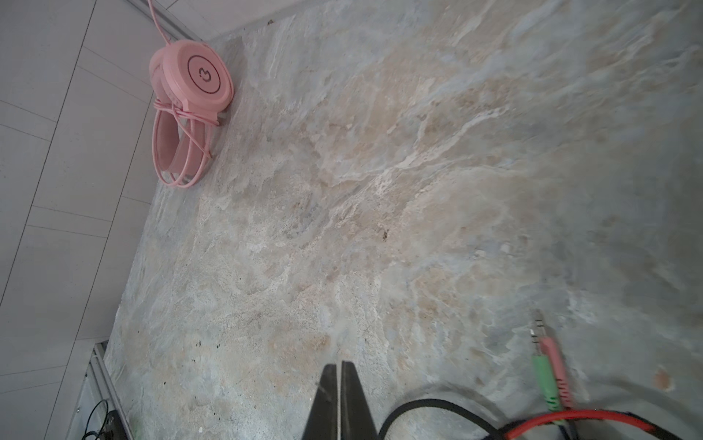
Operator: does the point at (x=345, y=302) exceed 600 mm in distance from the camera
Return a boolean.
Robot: False
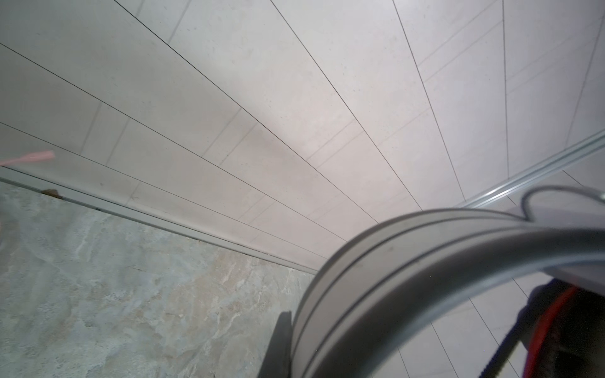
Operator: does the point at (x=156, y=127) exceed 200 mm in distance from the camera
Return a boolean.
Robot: True
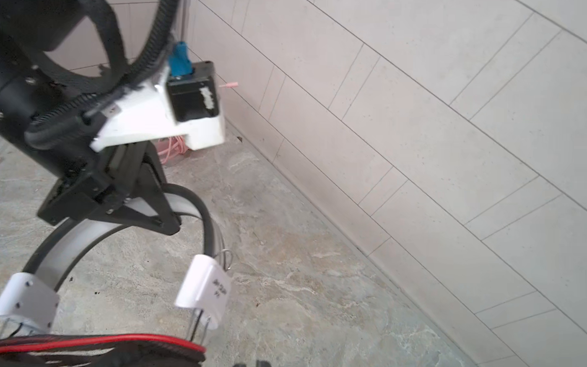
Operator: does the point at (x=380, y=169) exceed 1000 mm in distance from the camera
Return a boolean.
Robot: False
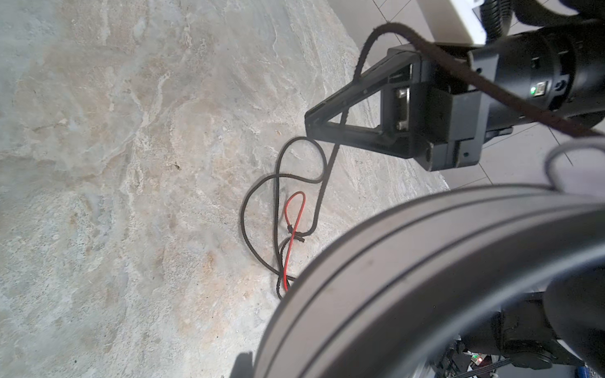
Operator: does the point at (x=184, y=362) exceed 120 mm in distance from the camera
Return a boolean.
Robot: True
